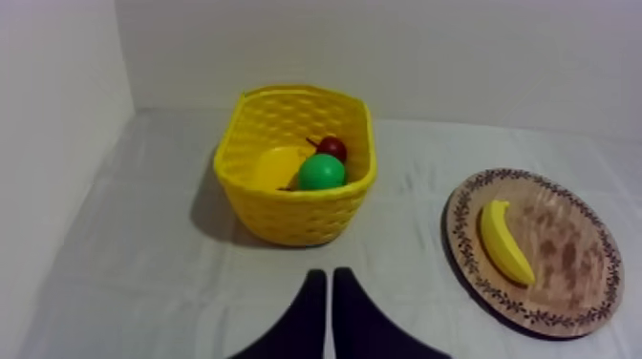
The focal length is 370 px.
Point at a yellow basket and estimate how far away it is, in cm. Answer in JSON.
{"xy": [284, 114], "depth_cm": 57.8}
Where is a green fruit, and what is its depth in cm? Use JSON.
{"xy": [322, 172], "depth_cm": 49.2}
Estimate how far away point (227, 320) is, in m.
0.388
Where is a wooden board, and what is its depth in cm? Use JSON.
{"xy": [563, 306], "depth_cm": 39.0}
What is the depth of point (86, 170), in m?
0.523
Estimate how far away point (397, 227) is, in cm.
50.1
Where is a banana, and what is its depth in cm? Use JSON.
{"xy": [504, 252], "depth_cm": 43.5}
